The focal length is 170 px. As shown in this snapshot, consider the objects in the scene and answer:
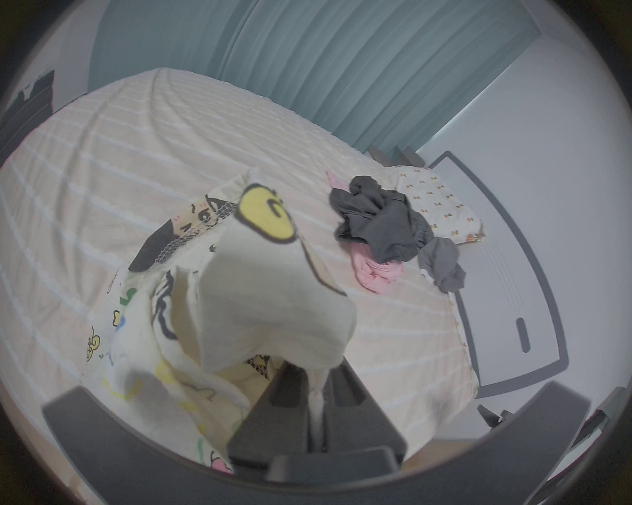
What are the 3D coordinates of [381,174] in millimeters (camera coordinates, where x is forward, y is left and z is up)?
(938, -404, 475)

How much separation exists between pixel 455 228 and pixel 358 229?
0.715m

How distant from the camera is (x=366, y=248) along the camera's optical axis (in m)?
0.381

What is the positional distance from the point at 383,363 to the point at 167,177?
56.3 cm

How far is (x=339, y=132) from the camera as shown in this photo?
1.206 meters

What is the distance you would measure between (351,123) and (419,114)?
1.979ft

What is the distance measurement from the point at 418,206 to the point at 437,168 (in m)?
0.589

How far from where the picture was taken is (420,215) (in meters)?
0.723

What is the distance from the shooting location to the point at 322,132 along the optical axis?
2.845ft

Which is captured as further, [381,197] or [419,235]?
[419,235]

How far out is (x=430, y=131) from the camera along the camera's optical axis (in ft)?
3.694

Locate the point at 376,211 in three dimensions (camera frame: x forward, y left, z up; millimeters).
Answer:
(442, -168, 112)

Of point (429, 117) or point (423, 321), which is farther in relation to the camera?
point (429, 117)

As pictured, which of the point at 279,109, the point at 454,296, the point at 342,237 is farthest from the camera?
the point at 279,109

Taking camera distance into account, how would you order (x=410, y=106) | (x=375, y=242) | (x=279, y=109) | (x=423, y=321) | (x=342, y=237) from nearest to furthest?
(x=375, y=242), (x=342, y=237), (x=423, y=321), (x=279, y=109), (x=410, y=106)

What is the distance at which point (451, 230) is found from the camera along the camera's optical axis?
2.316 ft

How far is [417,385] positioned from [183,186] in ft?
2.196

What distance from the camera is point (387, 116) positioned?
1.081 m

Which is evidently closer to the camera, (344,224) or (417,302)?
(344,224)

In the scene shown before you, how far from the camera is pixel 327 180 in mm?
549

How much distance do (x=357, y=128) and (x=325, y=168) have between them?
94.1 cm

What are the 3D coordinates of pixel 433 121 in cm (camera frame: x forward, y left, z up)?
(103.2, -100.9, 111.2)

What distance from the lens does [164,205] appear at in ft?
0.728
